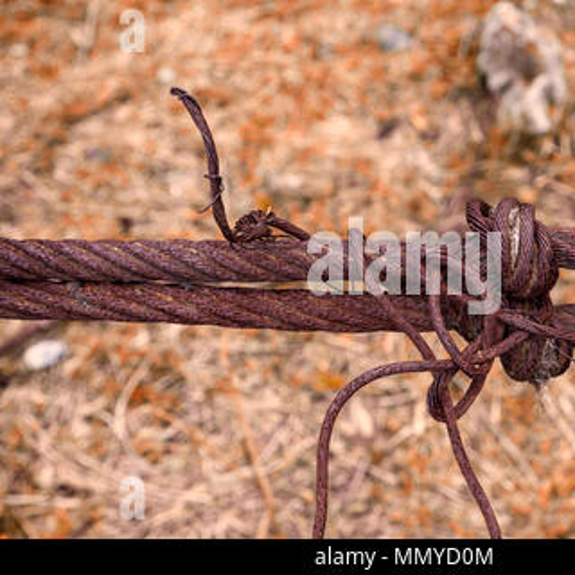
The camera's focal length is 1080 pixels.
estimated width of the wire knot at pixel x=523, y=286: 40 millimeters
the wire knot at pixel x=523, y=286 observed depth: 397 millimeters
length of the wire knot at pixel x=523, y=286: 70 millimeters
